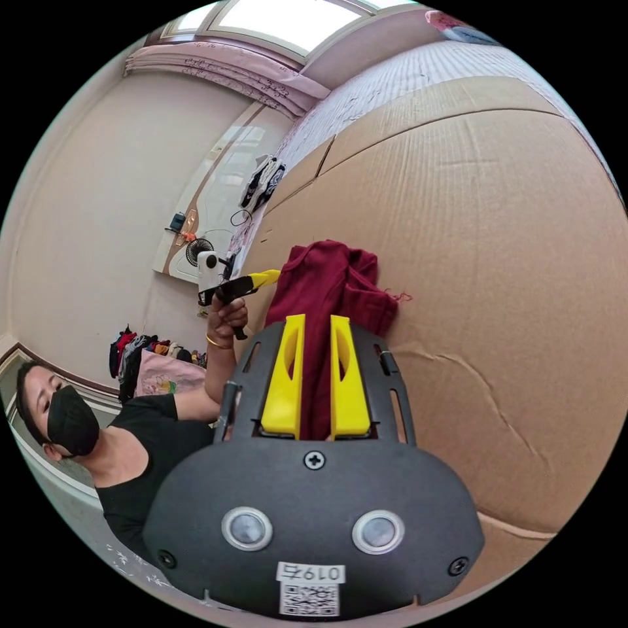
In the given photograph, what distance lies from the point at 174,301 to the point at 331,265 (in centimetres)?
210.4

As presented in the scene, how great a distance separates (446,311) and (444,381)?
7.8 cm

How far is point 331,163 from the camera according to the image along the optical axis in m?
0.527

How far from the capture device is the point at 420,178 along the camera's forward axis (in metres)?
0.233

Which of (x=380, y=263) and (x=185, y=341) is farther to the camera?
(x=185, y=341)

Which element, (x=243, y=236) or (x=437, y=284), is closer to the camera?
(x=437, y=284)

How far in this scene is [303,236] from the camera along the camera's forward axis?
519 millimetres

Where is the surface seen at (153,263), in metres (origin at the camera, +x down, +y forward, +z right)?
(-0.578, 1.424, -1.694)

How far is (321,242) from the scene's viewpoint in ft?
1.068

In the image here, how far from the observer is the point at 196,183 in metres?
1.419

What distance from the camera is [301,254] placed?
1.278ft

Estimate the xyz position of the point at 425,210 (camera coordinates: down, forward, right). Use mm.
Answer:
(-163, 220, 166)

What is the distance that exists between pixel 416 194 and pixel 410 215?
0.046 metres

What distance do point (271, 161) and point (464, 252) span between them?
5.227ft

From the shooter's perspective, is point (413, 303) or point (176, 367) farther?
point (176, 367)

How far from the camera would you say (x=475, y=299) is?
0.152 metres

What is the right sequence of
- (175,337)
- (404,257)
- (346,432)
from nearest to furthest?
(346,432), (404,257), (175,337)

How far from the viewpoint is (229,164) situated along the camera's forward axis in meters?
1.497

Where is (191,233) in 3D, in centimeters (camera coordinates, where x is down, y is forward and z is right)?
(-85.0, 148.9, -123.8)

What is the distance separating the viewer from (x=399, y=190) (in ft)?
0.880

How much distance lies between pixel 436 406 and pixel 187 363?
6.001 ft

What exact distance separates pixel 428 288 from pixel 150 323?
7.885ft

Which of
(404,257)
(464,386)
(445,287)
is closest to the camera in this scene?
(464,386)
